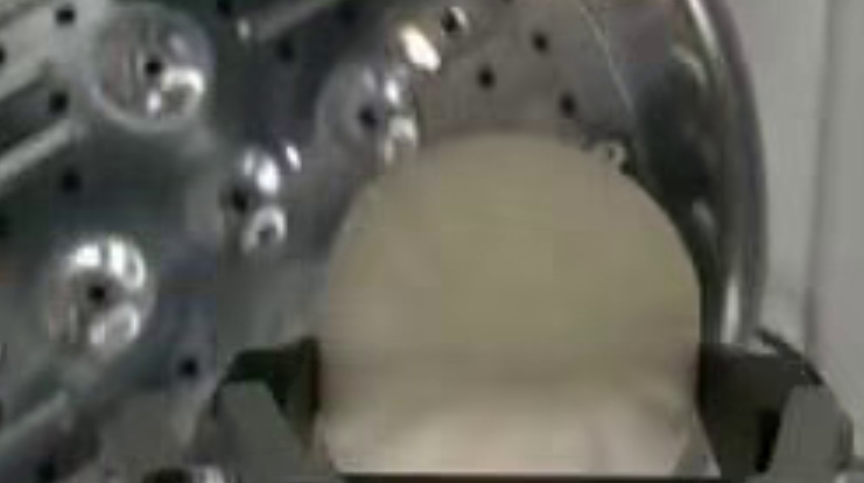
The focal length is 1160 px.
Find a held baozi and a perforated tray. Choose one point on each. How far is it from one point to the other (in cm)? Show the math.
Held baozi: at (501, 288), depth ≈ 23.2 cm
Perforated tray: at (22, 148), depth ≈ 35.8 cm
Offset in the image plane ≈ 14.5 cm
Depth offset = 35.8 − 23.2 = 12.6 cm
Total distance = √(offset in the image plane² + depth offset²) = √(14.5² + 12.6²) = 19.2 cm
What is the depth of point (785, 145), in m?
0.591
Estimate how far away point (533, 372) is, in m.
0.228
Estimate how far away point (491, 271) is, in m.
0.234
